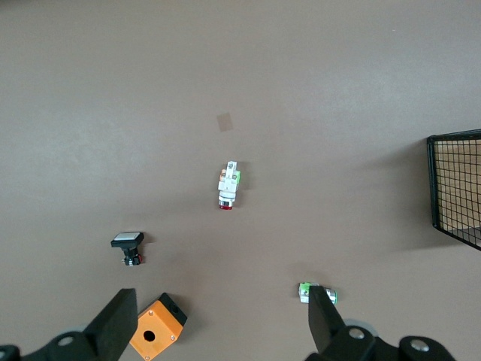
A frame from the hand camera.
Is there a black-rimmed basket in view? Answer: Yes, there is a black-rimmed basket in view.
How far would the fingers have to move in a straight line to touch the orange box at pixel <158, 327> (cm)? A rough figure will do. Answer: Around 42 centimeters
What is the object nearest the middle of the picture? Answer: It is a small white toy vehicle with some red and green on it.
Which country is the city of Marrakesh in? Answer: Marrakesh is in Morocco.
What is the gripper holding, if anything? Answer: Nothing, it looks empty.
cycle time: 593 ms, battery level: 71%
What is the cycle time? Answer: The cycle time is 593 ms.
